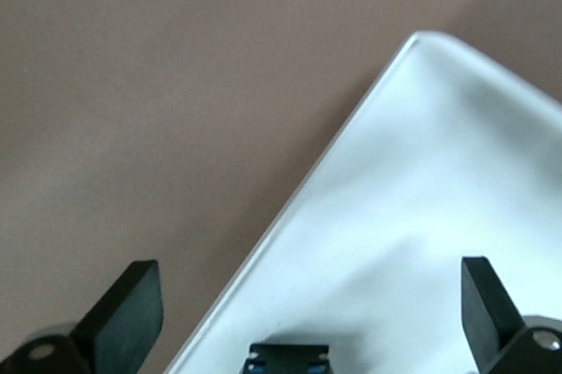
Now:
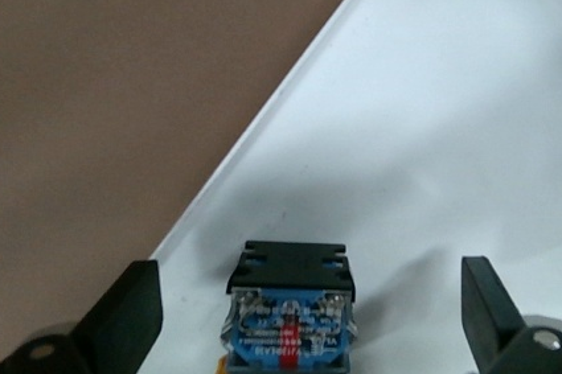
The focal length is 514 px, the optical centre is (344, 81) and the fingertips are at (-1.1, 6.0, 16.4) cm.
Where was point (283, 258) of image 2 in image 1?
[278, 364]
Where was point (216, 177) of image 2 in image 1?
[223, 297]
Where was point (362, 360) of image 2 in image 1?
out of view
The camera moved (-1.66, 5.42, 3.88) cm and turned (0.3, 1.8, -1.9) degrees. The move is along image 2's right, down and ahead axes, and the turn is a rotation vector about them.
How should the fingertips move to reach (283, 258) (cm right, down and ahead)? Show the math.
Match in image 1: (278, 364)
Lens distortion: small
Corrected for the turn = (278, 364) rotated by (-0.3, -1.8, 1.9) degrees = (252, 366)
Shift in y = 366 - 258 = 108 px
Pixels from centre = 366 - 81 = 285 px
Depth = (focal length * move down - pixels from centre * move ahead) / shift = (514 * 5.42 - 285 * 3.88) / 108 = (2785.88 - 1105.8) / 108 = 1680.08 / 108 = 15.6 cm
Right of the camera = (x - centre x) * depth / focal length = (283 - 344) * 15.6 / 514 = -1.9 cm
Down from the camera = (y - centre y) * depth / focal length = (258 - 81) * 15.6 / 514 = 5.4 cm
Offset = (right, down, depth) - fingertips = (-1.9, 5.4, 15.6) - (-1.1, 6.0, 16.4) = (-0.8, -0.6, -0.8) cm
If I closed now, would that point be between the fingertips? yes
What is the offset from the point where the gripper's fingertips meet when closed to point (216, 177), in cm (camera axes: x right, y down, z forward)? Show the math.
Match in image 1: (223, 297)
Lens distortion: small
Corrected for the turn = (223, 297) rotated by (-0.3, -1.8, 1.9) degrees = (198, 298)
Shift in y = 298 - 177 = 121 px
Pixels from centre = 298 - 81 = 217 px
Depth = (focal length * move down - pixels from centre * move ahead) / shift = (514 * 5.42 - 217 * 3.88) / 121 = (2785.88 - 841.96) / 121 = 1943.92 / 121 = 16.1 cm
Right of the camera = (x - centre x) * depth / focal length = (216 - 344) * 16.1 / 514 = -4.0 cm
Down from the camera = (y - centre y) * depth / focal length = (177 - 81) * 16.1 / 514 = 3.0 cm
Offset = (right, down, depth) - fingertips = (-4.0, 3.0, 16.1) - (-1.1, 6.0, 16.4) = (-2.9, -3.0, -0.3) cm
If I closed now, would that point be between the fingertips? no
